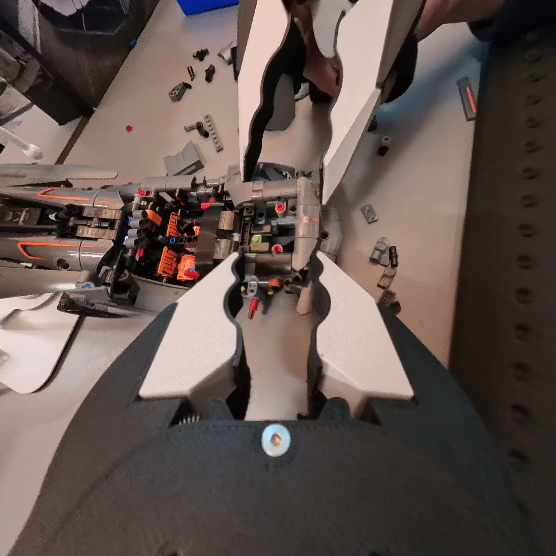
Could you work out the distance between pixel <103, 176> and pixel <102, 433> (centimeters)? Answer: Just about 20.5 cm.
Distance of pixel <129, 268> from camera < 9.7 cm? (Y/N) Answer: N
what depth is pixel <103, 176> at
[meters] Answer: Around 0.188 m.
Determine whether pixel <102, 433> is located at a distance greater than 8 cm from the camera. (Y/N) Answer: N
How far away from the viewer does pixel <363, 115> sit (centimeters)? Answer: Roughly 12.9 cm.
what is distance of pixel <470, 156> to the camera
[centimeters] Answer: Pixel <470, 156> sits about 19.0 cm away.
